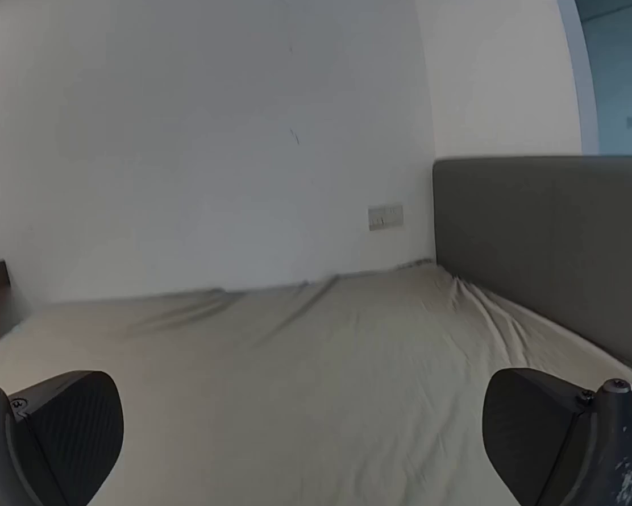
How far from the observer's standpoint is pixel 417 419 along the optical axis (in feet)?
2.004

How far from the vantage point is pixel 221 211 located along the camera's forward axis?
4.465 feet

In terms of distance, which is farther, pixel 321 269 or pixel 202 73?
pixel 321 269

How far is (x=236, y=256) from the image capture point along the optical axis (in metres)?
1.419

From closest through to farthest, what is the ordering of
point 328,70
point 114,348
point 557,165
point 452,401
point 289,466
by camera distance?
point 289,466 → point 452,401 → point 557,165 → point 114,348 → point 328,70

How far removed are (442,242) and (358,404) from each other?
3.276 ft

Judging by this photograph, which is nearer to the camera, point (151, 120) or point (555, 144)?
point (555, 144)

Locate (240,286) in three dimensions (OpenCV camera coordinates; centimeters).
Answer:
(-34.4, 15.7, 145.6)

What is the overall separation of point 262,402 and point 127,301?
3.157ft

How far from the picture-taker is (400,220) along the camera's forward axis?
152.6 cm

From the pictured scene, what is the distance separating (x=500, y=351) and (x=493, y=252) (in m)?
0.436

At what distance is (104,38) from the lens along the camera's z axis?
3.433ft

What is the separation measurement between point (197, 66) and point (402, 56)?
96.6 centimetres

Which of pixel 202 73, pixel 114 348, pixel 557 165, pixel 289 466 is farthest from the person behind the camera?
pixel 202 73

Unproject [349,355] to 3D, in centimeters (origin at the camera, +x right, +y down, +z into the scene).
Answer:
(9.6, 29.1, 89.0)

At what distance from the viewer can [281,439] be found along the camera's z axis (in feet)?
1.956

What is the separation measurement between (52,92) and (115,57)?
0.371 m

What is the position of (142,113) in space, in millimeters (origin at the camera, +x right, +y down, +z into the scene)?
(-763, -592, 1186)

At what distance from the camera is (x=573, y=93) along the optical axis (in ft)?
2.130

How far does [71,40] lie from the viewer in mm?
1004

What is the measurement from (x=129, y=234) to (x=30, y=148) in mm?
706

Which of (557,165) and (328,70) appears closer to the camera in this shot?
(557,165)

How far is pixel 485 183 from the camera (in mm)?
1069
